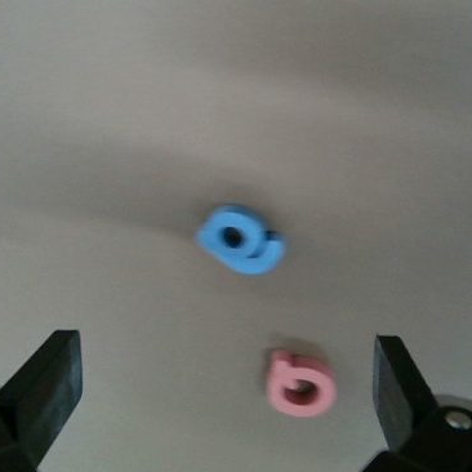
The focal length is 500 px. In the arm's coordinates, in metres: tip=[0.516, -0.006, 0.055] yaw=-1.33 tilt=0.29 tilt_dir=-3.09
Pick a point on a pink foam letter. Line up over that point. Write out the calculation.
Pink foam letter: at (302, 382)
Where the gripper would land: (241, 270)
Error right in the image ≈ 0.026 m
Error up in the image ≈ -0.069 m
Image right, in the arm's axes = (cos(yaw), sin(yaw)) = (cos(-1.33), sin(-1.33)) = (0.238, -0.971)
Image up, in the arm's axes = (-sin(yaw), cos(yaw)) = (0.971, 0.238)
Move = error right · image right + error up · image up = 0.026 · (0.238, -0.971) + (-0.069) · (0.971, 0.238) = (-0.061, -0.042) m
New position = tip + move = (0.516, -0.006) + (-0.061, -0.042) = (0.455, -0.048) m
Distance to move = √((-0.061)² + (-0.042)²) = 0.074 m
Lined up before moving (within 0.02 m)? 0.074 ≥ 0.02, so no
